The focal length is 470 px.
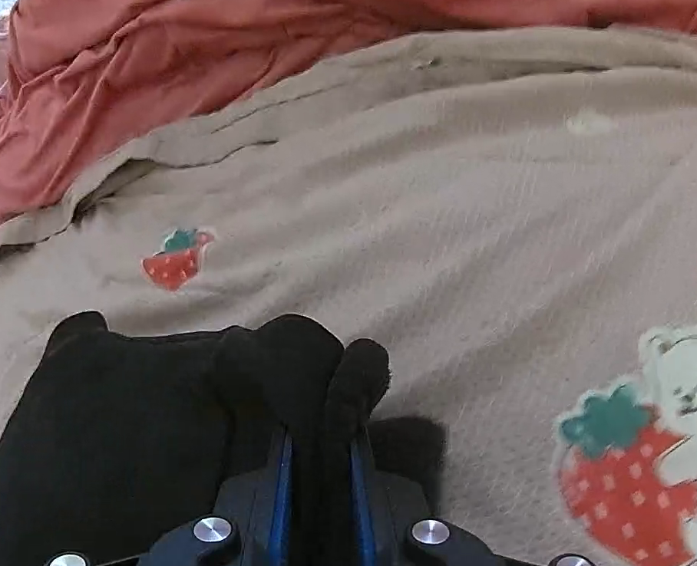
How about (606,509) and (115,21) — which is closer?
(606,509)

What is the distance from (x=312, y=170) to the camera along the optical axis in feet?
1.013

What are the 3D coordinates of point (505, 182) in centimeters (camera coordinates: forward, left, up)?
(24.7, -8.6, 5.6)

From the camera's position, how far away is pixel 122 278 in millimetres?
312

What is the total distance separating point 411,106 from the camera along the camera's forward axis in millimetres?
303

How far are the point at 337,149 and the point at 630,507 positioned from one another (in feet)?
0.875

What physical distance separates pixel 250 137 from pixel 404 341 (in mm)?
252

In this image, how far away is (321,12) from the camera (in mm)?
389

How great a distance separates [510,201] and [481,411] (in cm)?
11.8

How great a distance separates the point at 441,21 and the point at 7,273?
1.686ft

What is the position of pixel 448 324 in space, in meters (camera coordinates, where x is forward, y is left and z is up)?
(0.199, -0.043, -0.018)

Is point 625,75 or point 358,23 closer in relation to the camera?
point 625,75

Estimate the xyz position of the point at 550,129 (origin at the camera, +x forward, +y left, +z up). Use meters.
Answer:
(0.266, -0.126, 0.097)

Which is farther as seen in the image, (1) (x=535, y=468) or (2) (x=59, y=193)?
(2) (x=59, y=193)

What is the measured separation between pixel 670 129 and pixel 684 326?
0.151 metres

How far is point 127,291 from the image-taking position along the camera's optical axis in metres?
0.298

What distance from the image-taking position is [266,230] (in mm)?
285

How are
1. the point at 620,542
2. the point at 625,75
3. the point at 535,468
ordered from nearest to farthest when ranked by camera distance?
the point at 620,542
the point at 535,468
the point at 625,75

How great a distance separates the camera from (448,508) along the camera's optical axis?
149mm

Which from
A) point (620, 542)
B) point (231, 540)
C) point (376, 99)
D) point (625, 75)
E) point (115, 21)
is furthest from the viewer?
point (115, 21)

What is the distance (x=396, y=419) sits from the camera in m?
0.178

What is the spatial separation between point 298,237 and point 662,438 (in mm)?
212

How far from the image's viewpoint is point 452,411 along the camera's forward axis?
17.4 cm
